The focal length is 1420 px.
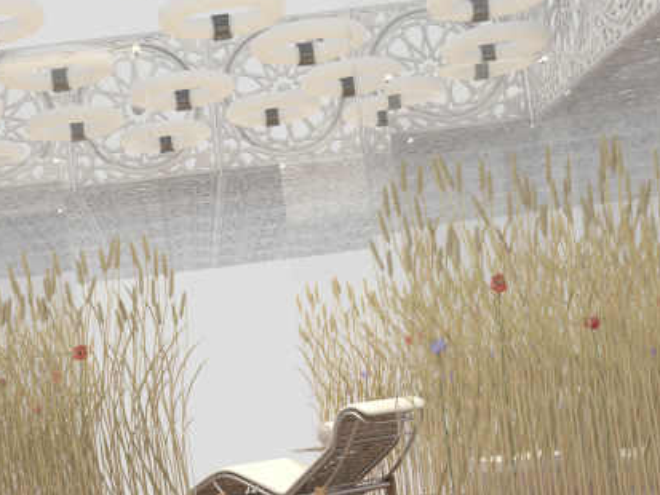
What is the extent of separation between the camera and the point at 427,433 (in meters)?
5.31

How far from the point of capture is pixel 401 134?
543 cm

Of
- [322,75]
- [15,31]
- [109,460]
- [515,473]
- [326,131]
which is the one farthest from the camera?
[326,131]

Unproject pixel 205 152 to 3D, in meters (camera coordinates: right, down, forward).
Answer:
(-1.03, -0.78, 11.74)

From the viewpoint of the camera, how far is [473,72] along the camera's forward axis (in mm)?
5482

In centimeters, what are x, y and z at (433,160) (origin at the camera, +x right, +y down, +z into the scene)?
(39, -32, 543)

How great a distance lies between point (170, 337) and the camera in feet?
21.3

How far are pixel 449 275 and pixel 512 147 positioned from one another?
1.77ft

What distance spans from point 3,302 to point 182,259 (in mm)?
11067

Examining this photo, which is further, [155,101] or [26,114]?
[155,101]

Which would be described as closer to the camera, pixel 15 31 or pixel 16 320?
pixel 16 320

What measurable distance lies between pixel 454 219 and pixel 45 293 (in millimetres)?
2093

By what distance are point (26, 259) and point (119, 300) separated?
47 centimetres

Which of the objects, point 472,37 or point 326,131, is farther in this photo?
point 326,131

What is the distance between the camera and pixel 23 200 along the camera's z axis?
6.52 metres

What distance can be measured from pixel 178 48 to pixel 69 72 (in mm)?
5283

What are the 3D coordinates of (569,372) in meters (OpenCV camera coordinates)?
(0.90, 0.47, 5.38)

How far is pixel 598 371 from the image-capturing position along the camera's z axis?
17.7 ft

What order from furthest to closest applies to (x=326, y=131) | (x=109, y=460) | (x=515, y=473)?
(x=326, y=131) → (x=109, y=460) → (x=515, y=473)

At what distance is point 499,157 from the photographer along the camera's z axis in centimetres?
545

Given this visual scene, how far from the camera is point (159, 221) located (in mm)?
6560

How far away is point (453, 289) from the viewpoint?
538cm

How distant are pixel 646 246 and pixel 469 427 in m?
0.96
